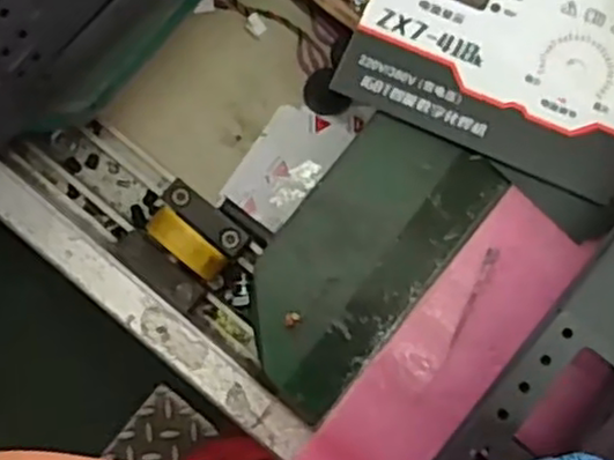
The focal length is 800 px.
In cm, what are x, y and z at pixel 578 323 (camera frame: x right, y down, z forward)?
(11.0, 3.7, 32.8)

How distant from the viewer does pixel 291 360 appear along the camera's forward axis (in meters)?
0.396

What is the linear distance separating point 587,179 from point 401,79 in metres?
0.104

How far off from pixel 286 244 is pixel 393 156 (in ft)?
0.232

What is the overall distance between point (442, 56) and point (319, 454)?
20.5cm

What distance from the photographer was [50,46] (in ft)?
1.205

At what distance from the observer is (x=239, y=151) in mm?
496

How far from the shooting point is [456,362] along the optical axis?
1.271 ft

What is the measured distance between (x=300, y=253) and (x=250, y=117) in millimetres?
128

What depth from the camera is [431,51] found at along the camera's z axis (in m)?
0.403

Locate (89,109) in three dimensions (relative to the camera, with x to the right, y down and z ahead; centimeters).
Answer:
(-11.4, -6.4, 41.9)

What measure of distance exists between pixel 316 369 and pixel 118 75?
183 millimetres

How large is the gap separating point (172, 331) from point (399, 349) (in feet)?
0.368

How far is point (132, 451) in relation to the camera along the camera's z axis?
1122mm

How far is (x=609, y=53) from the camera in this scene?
39.7cm

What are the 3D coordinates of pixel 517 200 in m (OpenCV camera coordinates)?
(0.105, -0.016, 0.399)

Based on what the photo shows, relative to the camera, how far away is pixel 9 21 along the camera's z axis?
1.105 feet

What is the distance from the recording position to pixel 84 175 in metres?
0.481

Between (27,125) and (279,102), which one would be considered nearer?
(27,125)
